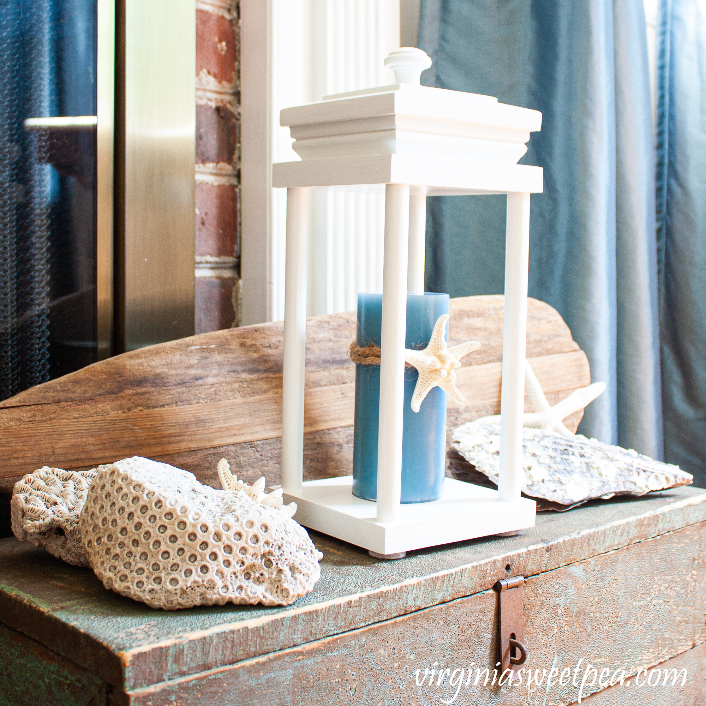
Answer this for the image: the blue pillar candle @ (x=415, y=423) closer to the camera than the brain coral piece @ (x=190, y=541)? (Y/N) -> N
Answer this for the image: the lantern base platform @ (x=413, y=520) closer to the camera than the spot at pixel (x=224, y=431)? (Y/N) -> Y
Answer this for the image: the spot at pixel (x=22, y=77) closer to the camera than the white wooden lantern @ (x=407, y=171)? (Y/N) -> N
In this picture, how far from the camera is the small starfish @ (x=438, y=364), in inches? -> 40.3
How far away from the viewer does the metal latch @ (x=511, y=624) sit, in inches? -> 39.7
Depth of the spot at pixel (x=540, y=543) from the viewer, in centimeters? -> 104.3
